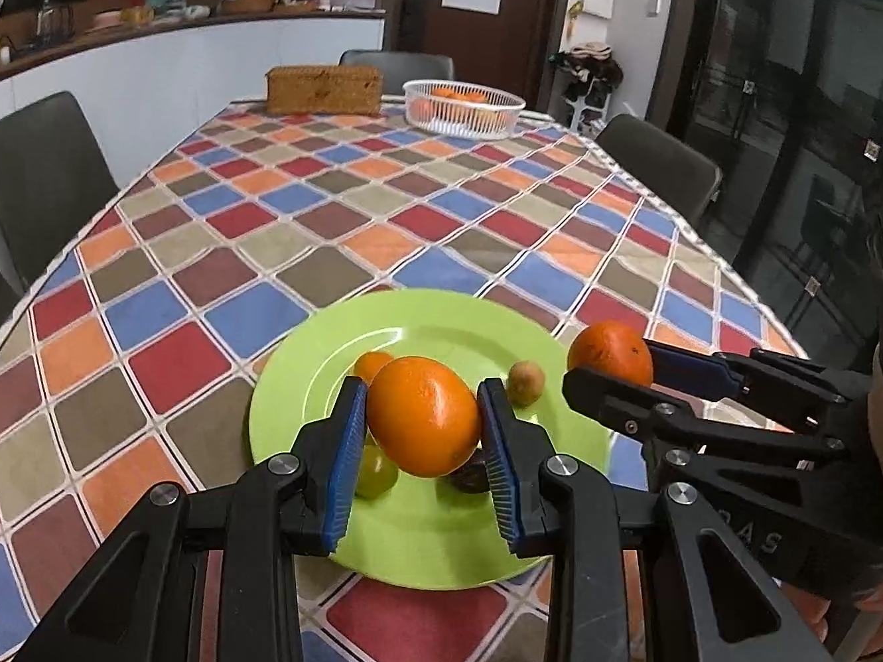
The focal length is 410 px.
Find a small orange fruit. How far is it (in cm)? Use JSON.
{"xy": [424, 422], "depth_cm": 9.6}
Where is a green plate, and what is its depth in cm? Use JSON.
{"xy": [424, 533], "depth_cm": 17.5}
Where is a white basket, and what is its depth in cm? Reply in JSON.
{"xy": [476, 121], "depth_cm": 74.0}
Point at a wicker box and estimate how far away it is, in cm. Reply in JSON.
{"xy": [295, 87], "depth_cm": 75.1}
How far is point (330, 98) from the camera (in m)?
0.778
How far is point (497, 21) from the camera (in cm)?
191.7
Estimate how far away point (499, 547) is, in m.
0.167
